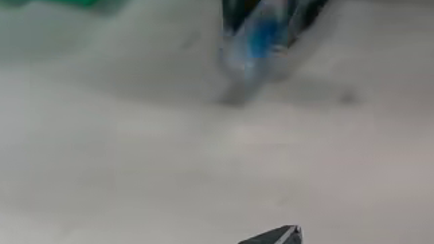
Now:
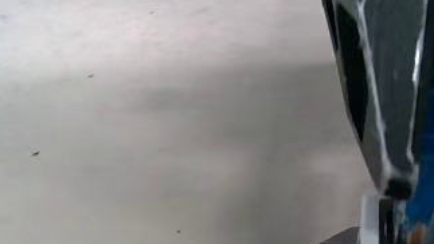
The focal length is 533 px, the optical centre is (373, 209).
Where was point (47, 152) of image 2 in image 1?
out of view
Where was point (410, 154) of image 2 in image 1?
moved
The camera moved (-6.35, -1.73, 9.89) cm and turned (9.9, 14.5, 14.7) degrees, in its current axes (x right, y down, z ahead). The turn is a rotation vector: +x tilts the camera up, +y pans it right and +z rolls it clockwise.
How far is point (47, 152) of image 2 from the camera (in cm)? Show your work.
Same point in image 1: out of view, so can't triangulate
Estimated depth ≈ 14.4 cm
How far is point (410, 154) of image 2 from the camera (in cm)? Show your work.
Same point in image 1: it moved, so can't triangulate
Estimated depth ≈ 6.4 cm
